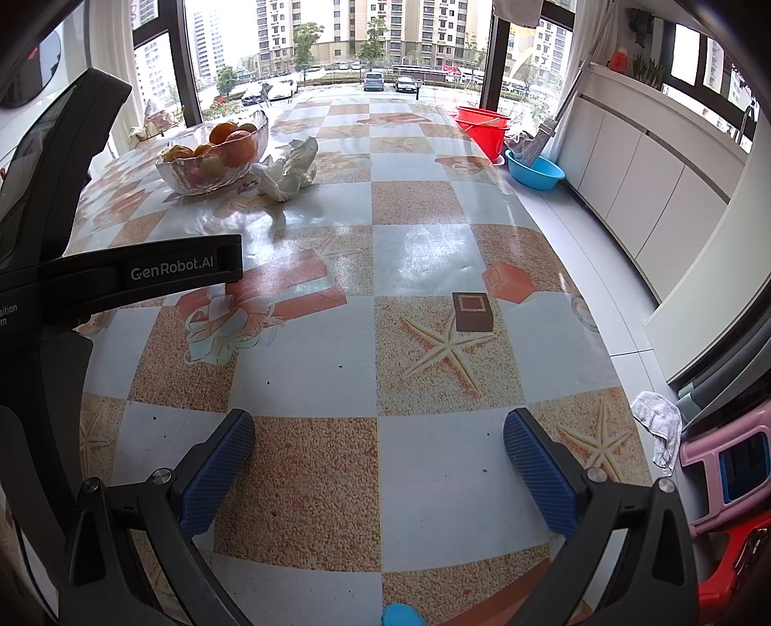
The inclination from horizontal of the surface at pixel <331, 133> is 0°.
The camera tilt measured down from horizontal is 52°.
